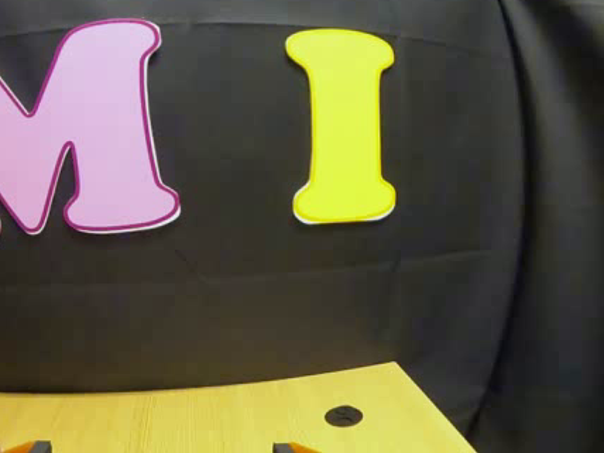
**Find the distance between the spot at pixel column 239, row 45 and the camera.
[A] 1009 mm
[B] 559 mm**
B

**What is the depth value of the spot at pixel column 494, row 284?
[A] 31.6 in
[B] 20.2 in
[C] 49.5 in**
A

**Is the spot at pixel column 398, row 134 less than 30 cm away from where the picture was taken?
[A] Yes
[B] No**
B

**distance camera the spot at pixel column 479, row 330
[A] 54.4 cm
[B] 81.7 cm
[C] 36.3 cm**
B

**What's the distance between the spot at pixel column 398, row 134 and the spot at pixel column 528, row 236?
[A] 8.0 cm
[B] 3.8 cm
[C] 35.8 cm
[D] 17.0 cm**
C

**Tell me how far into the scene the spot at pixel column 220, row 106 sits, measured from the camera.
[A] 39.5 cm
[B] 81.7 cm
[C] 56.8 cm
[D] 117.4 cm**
C

